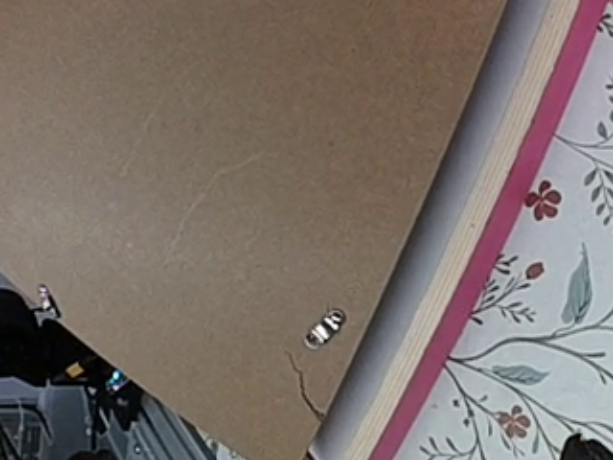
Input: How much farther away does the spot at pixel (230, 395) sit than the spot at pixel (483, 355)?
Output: Compared with the spot at pixel (483, 355), the spot at pixel (230, 395) is farther from the lens by 5.6 cm.
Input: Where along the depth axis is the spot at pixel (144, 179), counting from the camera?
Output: Along the camera's viewing axis, the spot at pixel (144, 179) is 32.7 cm out.
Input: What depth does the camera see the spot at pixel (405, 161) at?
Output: The spot at pixel (405, 161) is at a depth of 26.4 cm.
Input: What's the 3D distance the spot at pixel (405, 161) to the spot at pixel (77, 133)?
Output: In the real scene, the spot at pixel (405, 161) and the spot at pixel (77, 133) are separated by 18.6 cm, point to point.
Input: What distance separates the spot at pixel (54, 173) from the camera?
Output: The distance from the camera to the spot at pixel (54, 173) is 35.9 cm.
